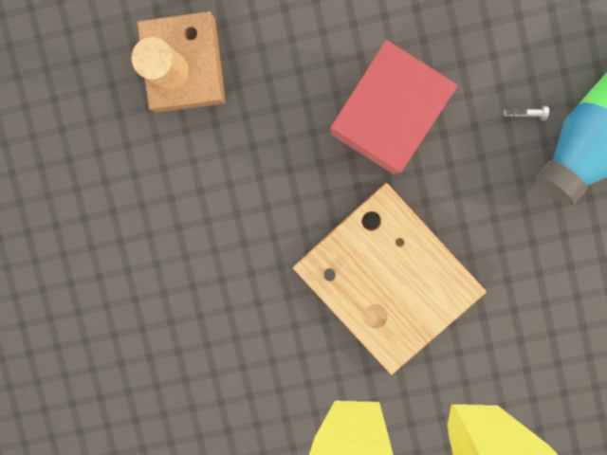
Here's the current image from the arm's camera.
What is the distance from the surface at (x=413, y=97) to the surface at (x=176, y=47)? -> 16.7 cm
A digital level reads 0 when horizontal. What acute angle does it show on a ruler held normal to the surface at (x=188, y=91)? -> 90°
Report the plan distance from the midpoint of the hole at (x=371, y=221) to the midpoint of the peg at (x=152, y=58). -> 17.5 cm
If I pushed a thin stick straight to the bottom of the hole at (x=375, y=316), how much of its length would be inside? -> 0.4 cm
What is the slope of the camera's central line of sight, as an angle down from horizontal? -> 85°
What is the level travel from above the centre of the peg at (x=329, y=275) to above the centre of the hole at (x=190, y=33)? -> 19.3 cm
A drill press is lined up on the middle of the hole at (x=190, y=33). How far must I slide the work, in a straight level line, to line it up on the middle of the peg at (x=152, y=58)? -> 2.9 cm
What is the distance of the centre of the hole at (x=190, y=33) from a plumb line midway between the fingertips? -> 18.4 cm
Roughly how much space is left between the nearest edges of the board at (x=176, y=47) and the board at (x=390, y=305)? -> 12.0 cm
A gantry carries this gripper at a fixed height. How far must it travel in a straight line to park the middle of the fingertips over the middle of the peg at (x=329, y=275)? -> 2.9 cm
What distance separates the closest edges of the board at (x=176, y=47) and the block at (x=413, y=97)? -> 8.0 cm
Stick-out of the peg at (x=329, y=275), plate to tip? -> 0.7 cm
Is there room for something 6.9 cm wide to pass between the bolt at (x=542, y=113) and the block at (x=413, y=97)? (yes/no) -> No
